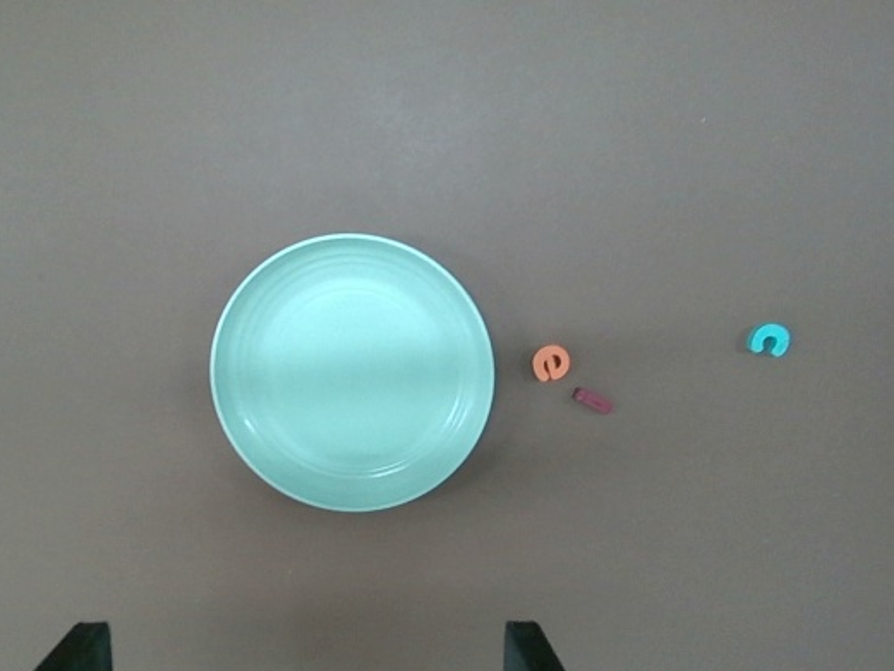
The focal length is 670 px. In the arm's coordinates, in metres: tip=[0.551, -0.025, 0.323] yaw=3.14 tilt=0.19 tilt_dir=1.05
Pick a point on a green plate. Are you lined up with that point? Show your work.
Green plate: pixel (352, 368)
Going straight down, the gripper lands at: (379, 357)
Gap right in the picture ≈ -0.020 m
Gap up in the picture ≈ -0.008 m
Picture right, in the arm's axes = (cos(yaw), sin(yaw)) = (cos(3.14), sin(3.14)) = (-1.000, 0.002)
Picture up, in the arm's axes = (-sin(yaw), cos(yaw)) = (-0.002, -1.000)
Move = gap right * picture right + gap up * picture up = -0.020 * (-1.000, 0.002) + (-0.008) * (-0.002, -1.000) = (0.020, 0.008) m
Target = tip + move = (0.551, -0.025) + (0.020, 0.008) = (0.571, -0.017) m
Distance to move = sqrt(0.020^2 + 0.008^2) = 0.022 m
Lined up (within 0.02 m)? 0.022 >= 0.02, so no
